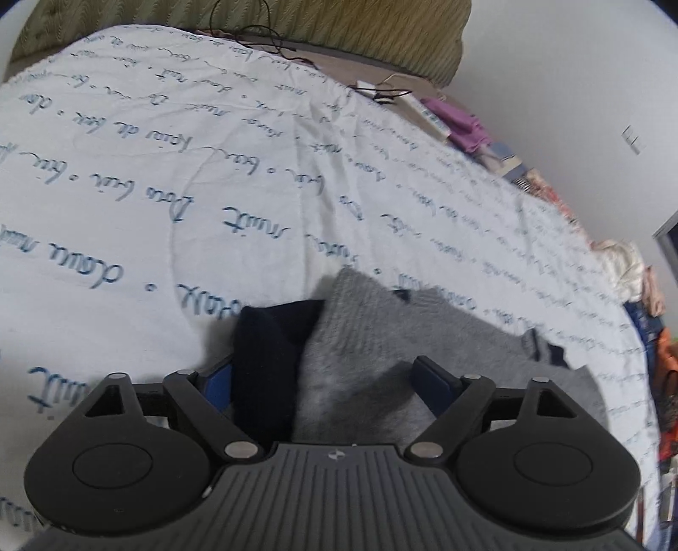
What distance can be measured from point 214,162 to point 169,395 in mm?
189

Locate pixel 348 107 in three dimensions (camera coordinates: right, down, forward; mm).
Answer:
(19, -247, 388)

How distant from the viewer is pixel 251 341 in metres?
0.133

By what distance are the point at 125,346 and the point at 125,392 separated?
2.26 inches

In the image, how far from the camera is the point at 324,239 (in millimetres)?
224

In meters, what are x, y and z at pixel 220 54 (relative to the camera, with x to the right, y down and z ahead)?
(-0.153, -0.313, 0.323)

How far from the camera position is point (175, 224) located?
0.170m

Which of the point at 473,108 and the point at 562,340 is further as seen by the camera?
the point at 473,108

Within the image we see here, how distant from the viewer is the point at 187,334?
14.0 cm

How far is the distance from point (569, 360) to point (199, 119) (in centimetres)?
51.2

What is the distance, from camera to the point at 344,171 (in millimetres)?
287

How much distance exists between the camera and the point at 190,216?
0.179 metres

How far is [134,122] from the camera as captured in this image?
196 mm

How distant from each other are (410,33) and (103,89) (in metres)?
1.247

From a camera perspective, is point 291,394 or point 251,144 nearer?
point 291,394

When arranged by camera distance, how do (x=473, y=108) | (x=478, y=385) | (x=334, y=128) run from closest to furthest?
1. (x=478, y=385)
2. (x=334, y=128)
3. (x=473, y=108)

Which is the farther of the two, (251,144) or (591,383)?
(591,383)

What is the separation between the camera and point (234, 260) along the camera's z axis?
0.178m

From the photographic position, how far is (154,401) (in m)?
0.084

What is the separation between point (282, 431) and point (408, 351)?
0.290 ft

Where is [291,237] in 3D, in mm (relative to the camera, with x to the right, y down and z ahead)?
(-29, -33, 210)

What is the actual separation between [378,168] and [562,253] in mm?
510

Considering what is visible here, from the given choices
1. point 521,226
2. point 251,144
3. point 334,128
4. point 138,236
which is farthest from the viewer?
point 521,226
